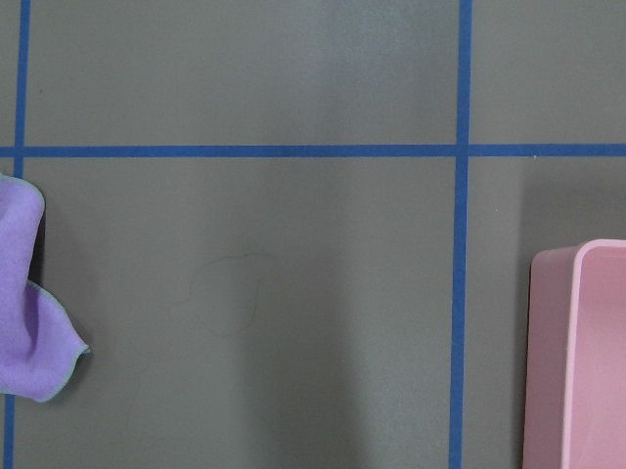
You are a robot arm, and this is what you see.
### Camera-to-spot at (x=564, y=154) range, in millimetres? Digits only.
360

### The spot at (x=71, y=339) is how far from the camera, in millimetres? Digits only.
397

### Give me the depth of the spot at (x=38, y=85). (Unit: millimetres) Digits only.
421

### How much distance lies between the spot at (x=285, y=78) and the spot at (x=564, y=154), point to point, in millimetres? Digits only.
238

### What's the distance from my viewpoint to the spot at (x=106, y=68), in millimetres? Digits only.
412

### Kindly provide the distance between the spot at (x=9, y=264) and the spot at (x=38, y=85). (Unit: millimetres) Digits only.
170

